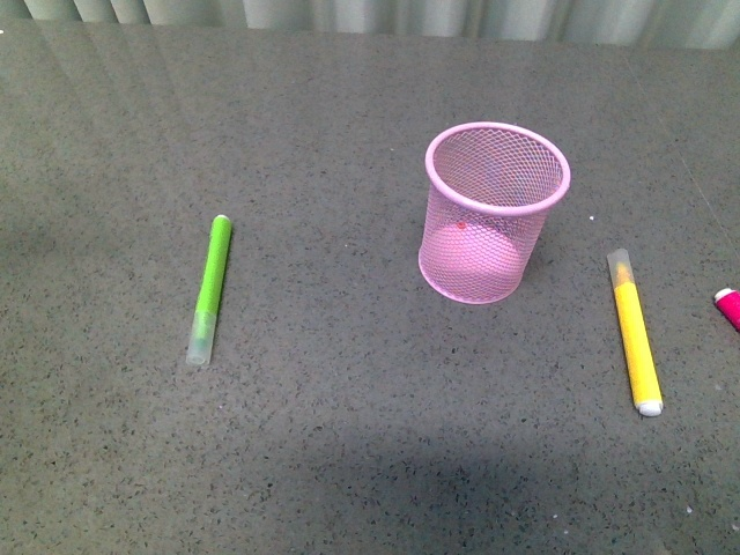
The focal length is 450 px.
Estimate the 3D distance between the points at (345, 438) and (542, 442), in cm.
12.1
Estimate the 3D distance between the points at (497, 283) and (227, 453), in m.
0.21
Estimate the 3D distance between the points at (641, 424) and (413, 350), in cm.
14.9
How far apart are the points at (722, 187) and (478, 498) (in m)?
0.38
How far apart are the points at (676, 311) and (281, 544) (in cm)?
31.4
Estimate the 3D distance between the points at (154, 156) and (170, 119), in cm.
6.7
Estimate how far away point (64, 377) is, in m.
0.30
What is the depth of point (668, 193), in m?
0.41
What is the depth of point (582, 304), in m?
0.34
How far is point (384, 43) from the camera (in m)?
0.59
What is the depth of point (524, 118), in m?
0.49
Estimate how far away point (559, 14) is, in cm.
66.7
